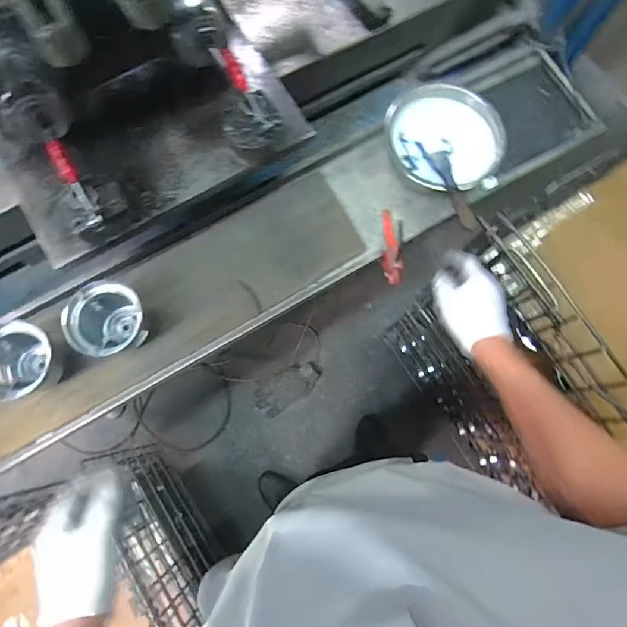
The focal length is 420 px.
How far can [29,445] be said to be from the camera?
1.869 ft

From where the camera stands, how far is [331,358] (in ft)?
4.52

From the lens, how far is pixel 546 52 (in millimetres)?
704

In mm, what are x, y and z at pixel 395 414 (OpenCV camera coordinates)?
(260, 318, 1315)

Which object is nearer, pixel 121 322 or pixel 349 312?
pixel 121 322

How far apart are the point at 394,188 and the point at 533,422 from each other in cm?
40.2

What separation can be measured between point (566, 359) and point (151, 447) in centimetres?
100.9

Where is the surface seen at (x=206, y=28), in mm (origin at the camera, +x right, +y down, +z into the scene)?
(-122, -325, 476)

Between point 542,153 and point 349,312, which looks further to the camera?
point 349,312

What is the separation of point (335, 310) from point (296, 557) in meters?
1.09

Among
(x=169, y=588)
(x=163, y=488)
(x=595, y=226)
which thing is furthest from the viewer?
(x=163, y=488)

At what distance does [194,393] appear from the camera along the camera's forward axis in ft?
4.34

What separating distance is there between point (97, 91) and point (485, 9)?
0.65 metres

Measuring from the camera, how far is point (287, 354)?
1368 millimetres

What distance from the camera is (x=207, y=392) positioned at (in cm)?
133.3

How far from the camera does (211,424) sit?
133.4 centimetres

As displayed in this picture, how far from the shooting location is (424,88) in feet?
1.99

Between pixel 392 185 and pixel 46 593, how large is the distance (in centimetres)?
64.6

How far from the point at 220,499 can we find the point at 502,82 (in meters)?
1.21

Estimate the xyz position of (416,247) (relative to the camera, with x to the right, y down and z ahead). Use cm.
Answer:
(33.4, -21.4, 135.9)

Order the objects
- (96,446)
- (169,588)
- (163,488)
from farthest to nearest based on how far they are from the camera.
(96,446) > (163,488) > (169,588)

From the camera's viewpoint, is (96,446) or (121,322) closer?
(121,322)

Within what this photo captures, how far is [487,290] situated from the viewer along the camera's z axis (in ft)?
1.65
